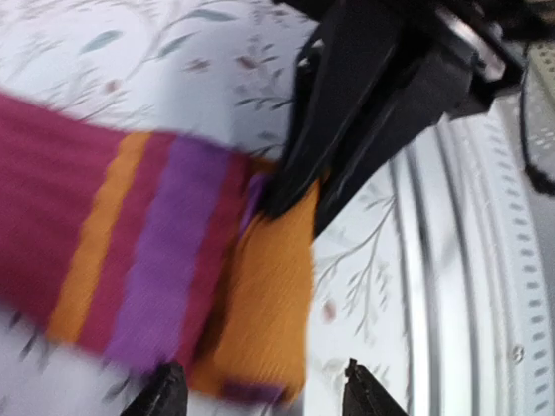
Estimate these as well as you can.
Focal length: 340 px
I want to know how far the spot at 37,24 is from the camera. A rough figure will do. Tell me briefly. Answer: Somewhere near 138 millimeters.
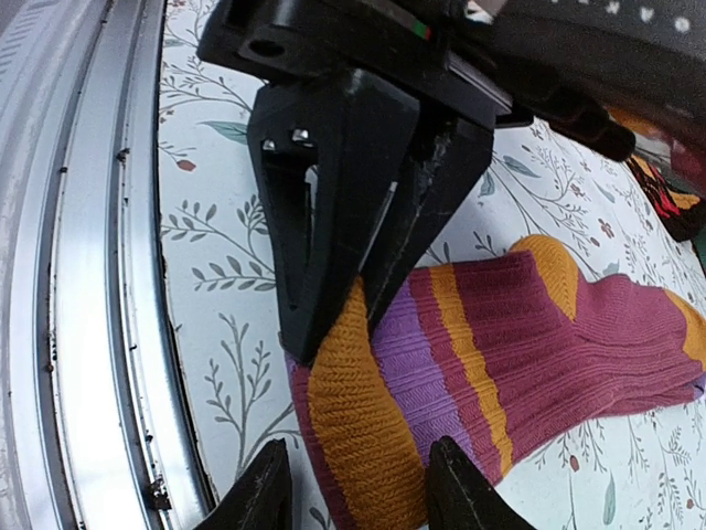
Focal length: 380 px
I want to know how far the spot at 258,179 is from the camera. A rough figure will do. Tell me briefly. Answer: Somewhere near 117 millimeters.
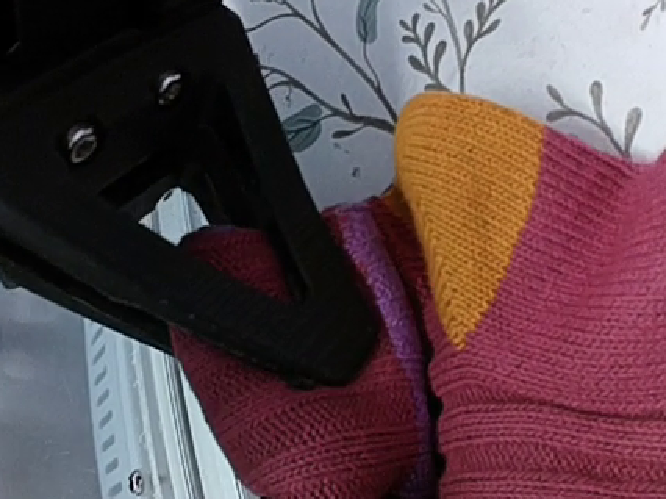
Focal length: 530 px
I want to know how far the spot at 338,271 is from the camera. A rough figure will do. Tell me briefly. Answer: Somewhere near 98 millimeters.
